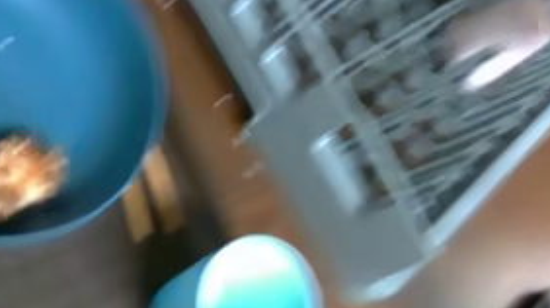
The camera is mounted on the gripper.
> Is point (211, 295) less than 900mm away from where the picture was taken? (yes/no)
Yes
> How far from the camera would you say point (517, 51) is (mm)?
About 588mm
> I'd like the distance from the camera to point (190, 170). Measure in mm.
About 445mm
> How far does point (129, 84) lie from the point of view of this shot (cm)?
About 40.0cm
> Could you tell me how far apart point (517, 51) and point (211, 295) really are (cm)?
About 37.1cm
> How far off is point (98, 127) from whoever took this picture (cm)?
About 39.9cm
